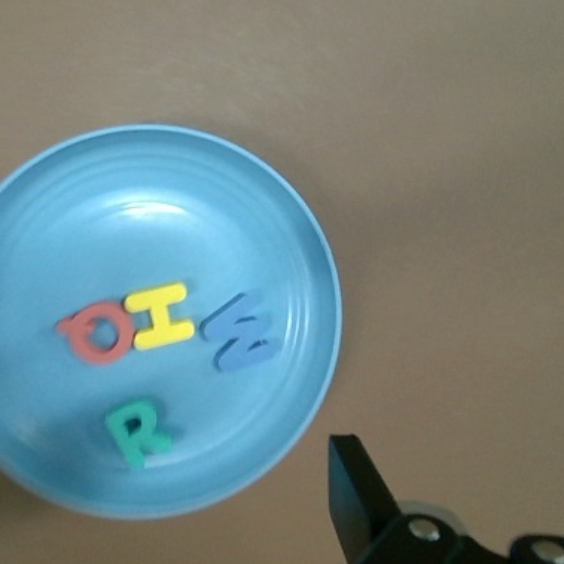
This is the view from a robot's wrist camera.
Q1. Determine the axial distance between the fingertips and the blue plate at (136,210).
Options: 9.4 in | 5.5 in
A1. 5.5 in

Q2. Looking at the gripper, is the blue plate at (136,210) off to its left or its right?
Options: left | right
A2. left

